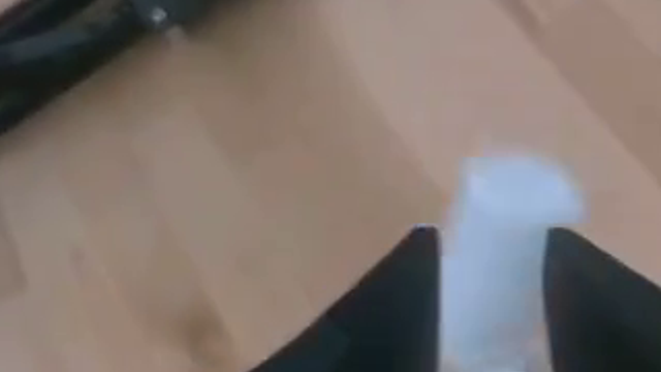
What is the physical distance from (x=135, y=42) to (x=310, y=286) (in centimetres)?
21.9

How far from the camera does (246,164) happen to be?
0.415 meters

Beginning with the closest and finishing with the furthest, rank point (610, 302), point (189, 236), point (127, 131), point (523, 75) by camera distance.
point (610, 302) → point (523, 75) → point (189, 236) → point (127, 131)

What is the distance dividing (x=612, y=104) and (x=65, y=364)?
1.137 feet

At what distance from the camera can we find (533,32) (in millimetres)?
381

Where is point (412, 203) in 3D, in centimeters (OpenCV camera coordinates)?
(4.7, 0.9, 37.2)

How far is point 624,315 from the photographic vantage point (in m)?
0.071

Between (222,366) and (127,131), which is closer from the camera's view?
(222,366)

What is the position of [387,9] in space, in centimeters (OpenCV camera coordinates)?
(3.7, -11.2, 41.8)

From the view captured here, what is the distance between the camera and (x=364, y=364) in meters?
0.064

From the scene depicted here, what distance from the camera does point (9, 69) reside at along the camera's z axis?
446 mm

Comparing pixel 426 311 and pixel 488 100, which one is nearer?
pixel 426 311

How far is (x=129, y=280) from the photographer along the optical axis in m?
0.417

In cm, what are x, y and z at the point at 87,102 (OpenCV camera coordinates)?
(-16.0, -5.7, 47.1)

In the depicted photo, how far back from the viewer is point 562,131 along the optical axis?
35.6 centimetres

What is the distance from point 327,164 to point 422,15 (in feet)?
0.362

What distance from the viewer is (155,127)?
446mm

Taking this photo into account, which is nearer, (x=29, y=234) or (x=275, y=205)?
(x=275, y=205)

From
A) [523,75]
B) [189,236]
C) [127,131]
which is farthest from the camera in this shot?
[127,131]

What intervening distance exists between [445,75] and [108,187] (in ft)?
0.731

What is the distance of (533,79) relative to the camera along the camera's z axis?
1.218 ft

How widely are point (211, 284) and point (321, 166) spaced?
9.2 cm
